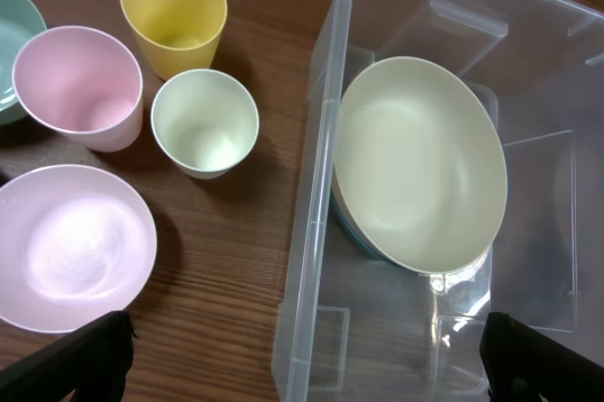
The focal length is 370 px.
<question>Sideways move to line up with the round pink bowl at (x=60, y=252), please.</question>
<answer>Left 202 mm.</answer>
<question>Sideways move to line up with the container at (x=380, y=325), please.</question>
<answer>Right 70 mm.</answer>
